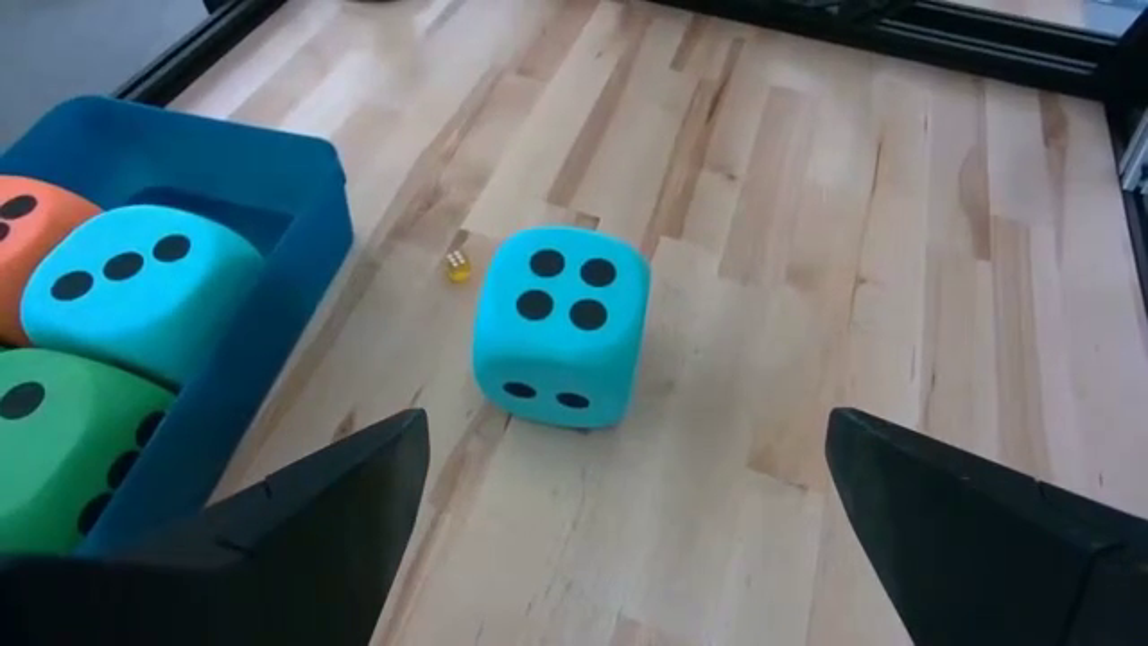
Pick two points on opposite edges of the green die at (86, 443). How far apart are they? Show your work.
Physical span ≈ 7.1 cm
Opposite edges: (86, 359), (86, 530)
Span in the image = 530 - 359 = 171 px
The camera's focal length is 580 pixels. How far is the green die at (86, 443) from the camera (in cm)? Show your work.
Depth = focal length · physical span / span in the image = 580 · 7.1 / 171 = 24.1 cm
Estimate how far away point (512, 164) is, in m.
0.434
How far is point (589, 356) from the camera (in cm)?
26.2
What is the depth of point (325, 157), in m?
0.350
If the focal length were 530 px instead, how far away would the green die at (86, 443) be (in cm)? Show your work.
Depth = focal length · physical span / span in the image = 530 · 7.1 / 171 = 22.0 cm
